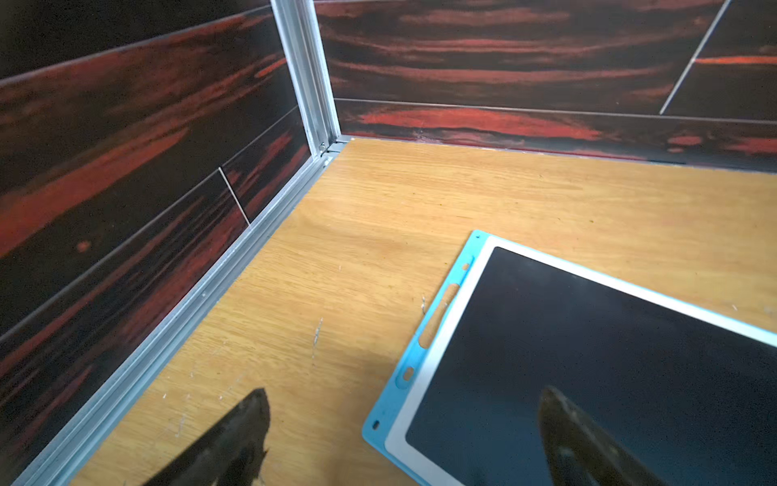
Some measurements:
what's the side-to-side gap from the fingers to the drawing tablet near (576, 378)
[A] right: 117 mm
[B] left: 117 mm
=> A
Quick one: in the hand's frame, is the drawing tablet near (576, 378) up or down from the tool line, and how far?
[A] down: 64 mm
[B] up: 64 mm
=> A
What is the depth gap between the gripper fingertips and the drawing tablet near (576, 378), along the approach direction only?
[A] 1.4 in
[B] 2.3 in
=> B
